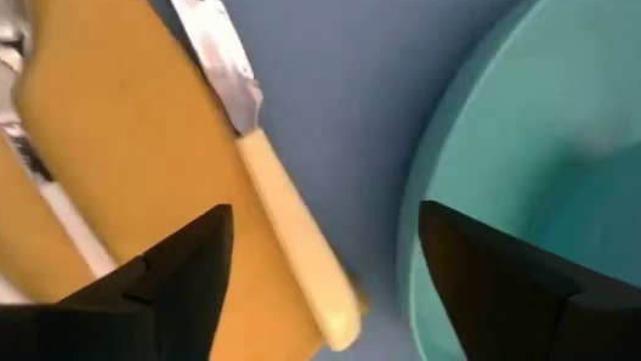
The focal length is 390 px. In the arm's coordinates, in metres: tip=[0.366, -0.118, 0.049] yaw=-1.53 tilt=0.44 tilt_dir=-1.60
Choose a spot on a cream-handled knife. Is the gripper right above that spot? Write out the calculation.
Cream-handled knife: at (283, 215)
Spot straight below the gripper: (276, 170)
Offset right in the image: about 0.001 m
Offset up in the image: about -0.017 m
Image right, in the arm's axes = (cos(yaw), sin(yaw)) = (cos(-1.53), sin(-1.53)) = (0.041, -0.999)
Image up, in the arm's axes = (-sin(yaw), cos(yaw)) = (0.999, 0.041)
Move = offset right * image right + offset up * image up = 0.001 * (0.041, -0.999) + (-0.017) * (0.999, 0.041) = (-0.017, -0.002) m
New position = tip + move = (0.366, -0.118) + (-0.017, -0.002) = (0.349, -0.120) m
Distance to move = sqrt((-0.017)^2 + (-0.002)^2) = 0.017 m
Lined up (within 0.02 m)? 0.017 < 0.02, so yes
